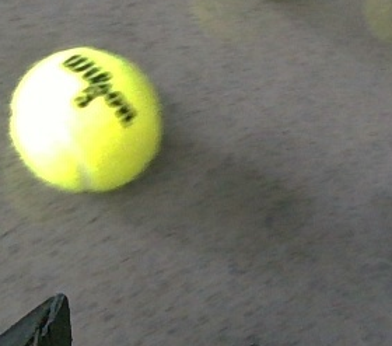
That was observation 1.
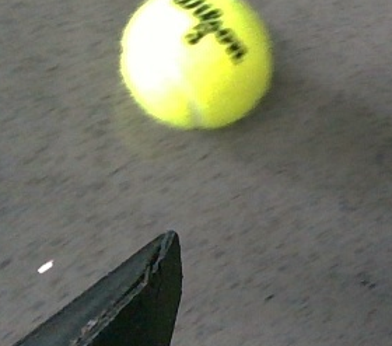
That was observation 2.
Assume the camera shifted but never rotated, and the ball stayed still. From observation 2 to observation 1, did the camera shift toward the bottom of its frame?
no
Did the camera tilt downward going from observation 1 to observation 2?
yes
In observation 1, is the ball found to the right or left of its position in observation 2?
left
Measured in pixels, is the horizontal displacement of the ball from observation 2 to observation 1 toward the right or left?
left
